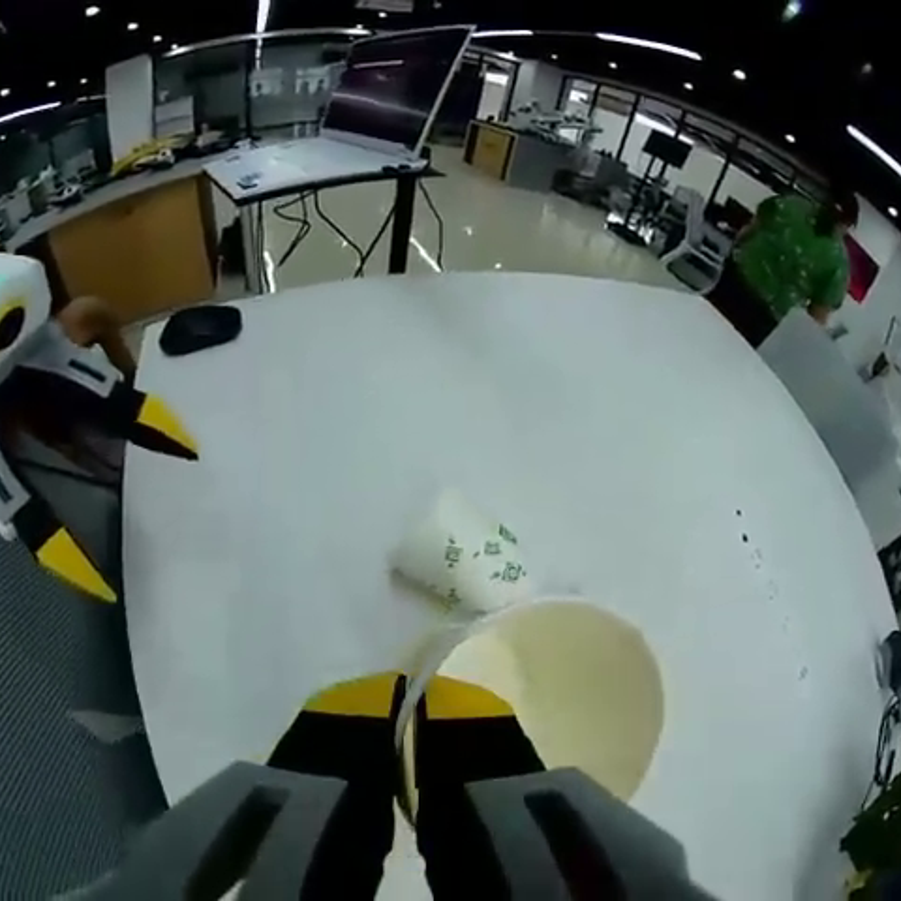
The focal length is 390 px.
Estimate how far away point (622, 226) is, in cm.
295.7
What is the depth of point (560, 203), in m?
3.192
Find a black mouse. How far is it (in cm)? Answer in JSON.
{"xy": [192, 329], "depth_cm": 36.2}
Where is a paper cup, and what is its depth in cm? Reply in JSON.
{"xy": [460, 552], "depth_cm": 22.1}
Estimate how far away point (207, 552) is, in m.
0.263
